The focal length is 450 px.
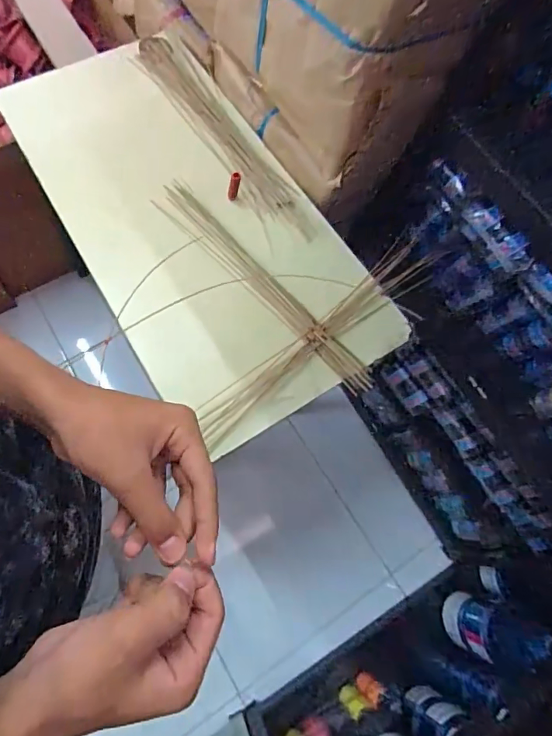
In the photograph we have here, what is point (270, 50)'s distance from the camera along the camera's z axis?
64.6cm

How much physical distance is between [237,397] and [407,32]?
1.683 ft

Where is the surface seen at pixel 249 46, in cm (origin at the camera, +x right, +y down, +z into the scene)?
(-4.9, -55.2, 70.0)

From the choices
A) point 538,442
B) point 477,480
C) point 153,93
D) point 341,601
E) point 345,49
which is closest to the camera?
point 345,49

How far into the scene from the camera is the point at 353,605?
136.7 centimetres

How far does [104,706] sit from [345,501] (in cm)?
131.3

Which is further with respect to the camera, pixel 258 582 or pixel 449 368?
pixel 258 582

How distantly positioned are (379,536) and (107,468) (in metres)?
1.31

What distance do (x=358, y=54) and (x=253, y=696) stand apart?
54.79 inches

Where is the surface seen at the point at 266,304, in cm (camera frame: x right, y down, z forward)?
(-2.4, -10.8, 70.8)

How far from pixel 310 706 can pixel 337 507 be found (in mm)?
508

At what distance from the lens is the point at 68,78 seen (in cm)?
75.9

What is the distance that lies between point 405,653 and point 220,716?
483 mm

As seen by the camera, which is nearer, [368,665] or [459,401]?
[459,401]

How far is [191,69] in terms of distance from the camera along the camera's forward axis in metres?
0.83

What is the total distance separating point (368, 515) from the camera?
148.4 cm

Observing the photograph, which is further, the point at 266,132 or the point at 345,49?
the point at 266,132

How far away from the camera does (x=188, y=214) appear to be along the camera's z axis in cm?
71.7

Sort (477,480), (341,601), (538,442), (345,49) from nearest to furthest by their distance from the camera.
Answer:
1. (345,49)
2. (538,442)
3. (477,480)
4. (341,601)

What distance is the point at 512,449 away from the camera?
1.06m

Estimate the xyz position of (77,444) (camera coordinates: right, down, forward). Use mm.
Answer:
(-132, 47, 277)

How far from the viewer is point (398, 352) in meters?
1.09

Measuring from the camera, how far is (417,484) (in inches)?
55.00
